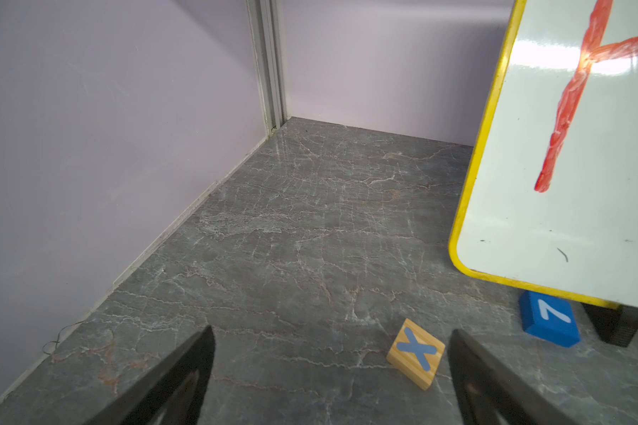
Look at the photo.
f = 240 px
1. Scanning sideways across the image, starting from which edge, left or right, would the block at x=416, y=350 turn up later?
left
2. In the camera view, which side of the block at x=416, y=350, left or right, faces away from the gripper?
right
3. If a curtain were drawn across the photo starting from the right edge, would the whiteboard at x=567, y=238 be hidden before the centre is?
yes
